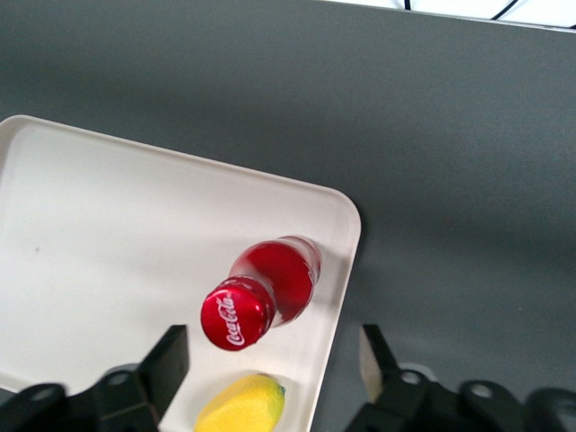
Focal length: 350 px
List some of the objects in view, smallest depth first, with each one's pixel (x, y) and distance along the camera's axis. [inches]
red coca-cola bottle: [271, 283]; 7.0 in
yellow lemon: [253, 402]; 10.9 in
white tray: [108, 243]; 13.3 in

